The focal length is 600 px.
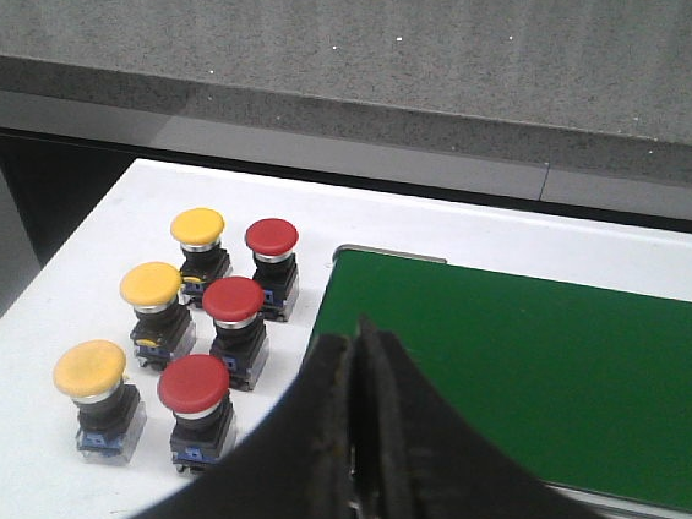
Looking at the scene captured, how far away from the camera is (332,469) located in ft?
0.237

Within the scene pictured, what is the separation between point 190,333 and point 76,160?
33.3cm

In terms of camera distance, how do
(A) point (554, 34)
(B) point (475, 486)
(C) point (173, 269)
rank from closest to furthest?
(B) point (475, 486) → (C) point (173, 269) → (A) point (554, 34)

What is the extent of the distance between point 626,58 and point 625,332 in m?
0.368

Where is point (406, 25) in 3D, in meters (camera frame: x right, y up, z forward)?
(0.068, 0.264, 0.668)

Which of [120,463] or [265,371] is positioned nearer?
[120,463]

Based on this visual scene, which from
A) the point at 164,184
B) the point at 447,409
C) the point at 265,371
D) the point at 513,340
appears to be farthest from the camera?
the point at 164,184

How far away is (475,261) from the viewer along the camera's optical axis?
527 mm

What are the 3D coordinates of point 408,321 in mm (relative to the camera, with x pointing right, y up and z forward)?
(40, -39, 381)

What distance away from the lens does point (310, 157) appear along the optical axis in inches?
23.53

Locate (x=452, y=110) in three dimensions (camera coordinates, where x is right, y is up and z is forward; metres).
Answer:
(0.095, 0.132, 0.529)

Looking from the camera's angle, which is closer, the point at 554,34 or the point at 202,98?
the point at 202,98

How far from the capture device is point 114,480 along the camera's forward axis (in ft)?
1.230

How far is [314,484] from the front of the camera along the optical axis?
0.217 feet

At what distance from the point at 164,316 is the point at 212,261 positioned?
65 mm

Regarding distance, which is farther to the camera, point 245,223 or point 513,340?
point 245,223

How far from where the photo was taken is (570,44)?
0.641 m

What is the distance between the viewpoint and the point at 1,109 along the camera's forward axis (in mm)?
638

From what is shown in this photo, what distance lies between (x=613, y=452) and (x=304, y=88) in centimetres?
39.1

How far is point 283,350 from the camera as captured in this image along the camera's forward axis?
450 millimetres

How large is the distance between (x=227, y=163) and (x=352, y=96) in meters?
0.161

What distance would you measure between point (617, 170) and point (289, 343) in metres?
0.325

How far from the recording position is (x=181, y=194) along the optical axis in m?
0.587
